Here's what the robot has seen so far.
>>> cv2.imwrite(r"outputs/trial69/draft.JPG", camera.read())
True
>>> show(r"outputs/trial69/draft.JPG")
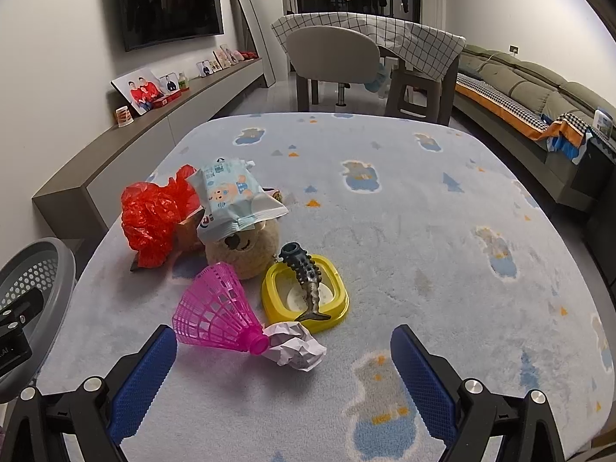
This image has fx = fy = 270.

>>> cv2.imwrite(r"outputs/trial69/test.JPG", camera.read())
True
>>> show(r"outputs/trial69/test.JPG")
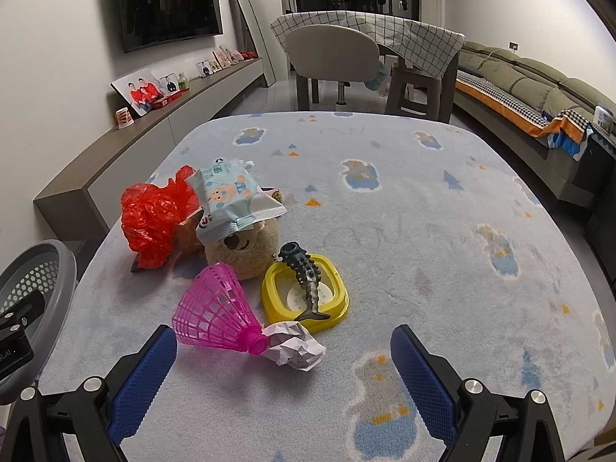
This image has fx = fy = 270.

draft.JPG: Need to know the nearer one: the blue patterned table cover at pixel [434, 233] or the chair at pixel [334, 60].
blue patterned table cover

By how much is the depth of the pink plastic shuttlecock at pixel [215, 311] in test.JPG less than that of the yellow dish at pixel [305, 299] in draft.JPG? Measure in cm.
4.1

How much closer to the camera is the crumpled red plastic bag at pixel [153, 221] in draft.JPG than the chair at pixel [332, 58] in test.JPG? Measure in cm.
51.5

